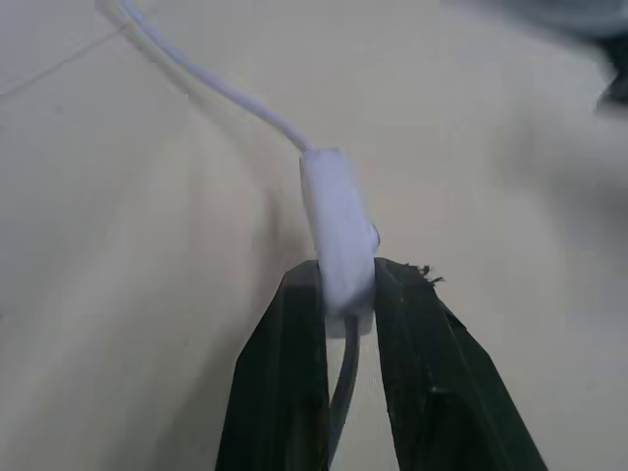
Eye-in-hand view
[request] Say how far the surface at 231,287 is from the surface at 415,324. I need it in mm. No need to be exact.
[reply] 88 mm
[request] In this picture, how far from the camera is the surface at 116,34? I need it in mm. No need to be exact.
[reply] 215 mm
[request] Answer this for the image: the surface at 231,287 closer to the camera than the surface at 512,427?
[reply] no
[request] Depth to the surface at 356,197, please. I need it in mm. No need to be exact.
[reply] 101 mm
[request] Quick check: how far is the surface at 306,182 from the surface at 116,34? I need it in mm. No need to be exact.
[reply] 183 mm
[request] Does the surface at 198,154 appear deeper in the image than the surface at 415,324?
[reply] yes
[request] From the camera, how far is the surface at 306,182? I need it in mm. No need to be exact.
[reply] 106 mm
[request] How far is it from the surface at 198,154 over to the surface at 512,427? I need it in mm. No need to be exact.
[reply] 161 mm
